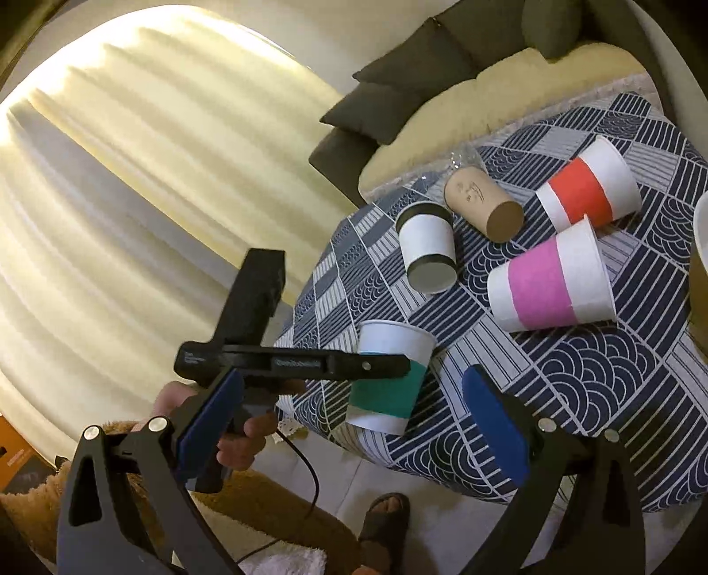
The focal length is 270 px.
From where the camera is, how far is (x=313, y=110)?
4.310ft

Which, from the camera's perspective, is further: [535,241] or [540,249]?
[535,241]

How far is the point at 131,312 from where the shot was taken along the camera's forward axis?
74.8 cm

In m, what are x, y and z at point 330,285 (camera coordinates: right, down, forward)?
(-0.043, -0.016, 0.554)

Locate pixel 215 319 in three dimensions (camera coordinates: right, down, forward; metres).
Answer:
(-0.514, 0.095, 0.938)

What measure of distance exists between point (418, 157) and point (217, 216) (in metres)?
0.792

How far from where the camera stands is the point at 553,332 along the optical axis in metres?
0.168

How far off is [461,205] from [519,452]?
27.2cm

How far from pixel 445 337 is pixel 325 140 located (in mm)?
1040

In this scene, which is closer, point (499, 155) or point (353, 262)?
point (499, 155)

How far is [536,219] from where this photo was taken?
0.239 meters

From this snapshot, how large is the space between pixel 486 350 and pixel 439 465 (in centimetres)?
10.5

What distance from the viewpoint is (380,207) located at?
603 mm

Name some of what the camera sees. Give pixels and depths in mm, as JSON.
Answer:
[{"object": "sofa", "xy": [442, 89], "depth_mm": 893}]

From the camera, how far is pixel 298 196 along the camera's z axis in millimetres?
1199

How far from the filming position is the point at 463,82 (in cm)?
80.6

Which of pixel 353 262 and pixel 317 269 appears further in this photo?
pixel 317 269

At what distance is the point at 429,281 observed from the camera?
0.948 feet
